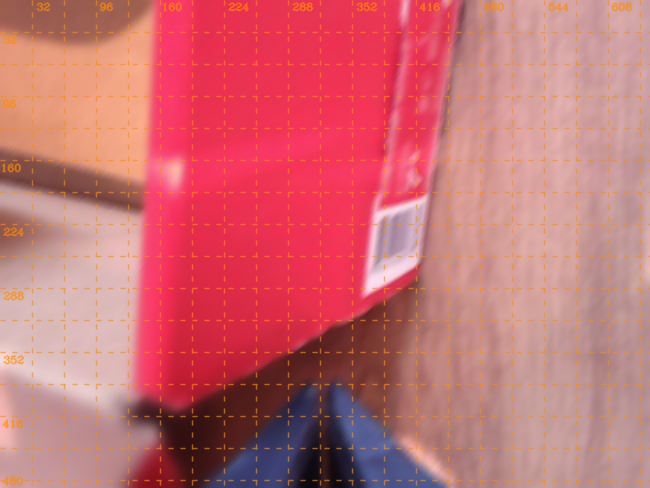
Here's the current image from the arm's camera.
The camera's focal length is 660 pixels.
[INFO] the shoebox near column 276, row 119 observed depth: 9 centimeters
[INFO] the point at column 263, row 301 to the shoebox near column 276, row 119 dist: 3 centimeters
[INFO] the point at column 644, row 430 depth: 17 centimeters
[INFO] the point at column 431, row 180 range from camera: 18 centimeters
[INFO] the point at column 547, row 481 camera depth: 18 centimeters
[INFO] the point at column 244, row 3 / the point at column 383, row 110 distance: 5 centimeters
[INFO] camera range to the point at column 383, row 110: 13 centimeters
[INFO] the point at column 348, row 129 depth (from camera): 12 centimeters
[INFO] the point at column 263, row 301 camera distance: 10 centimeters
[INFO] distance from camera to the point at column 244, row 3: 8 centimeters
